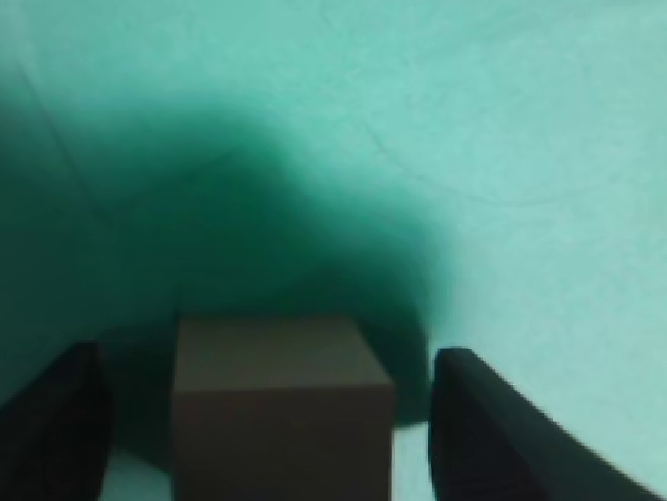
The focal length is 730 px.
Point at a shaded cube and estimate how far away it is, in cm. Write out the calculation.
Position in the image: (282, 400)
Opposite edges: (173, 440), (391, 440)
Span in the image = 391 - 173 = 218 px
True span ~ 2.9 cm
Distance = focal length * true span / span in the image = 730 * 2.9 / 218 = 9.7 cm
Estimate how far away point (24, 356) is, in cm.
12.4
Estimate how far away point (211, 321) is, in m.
0.123
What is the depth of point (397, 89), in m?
0.123
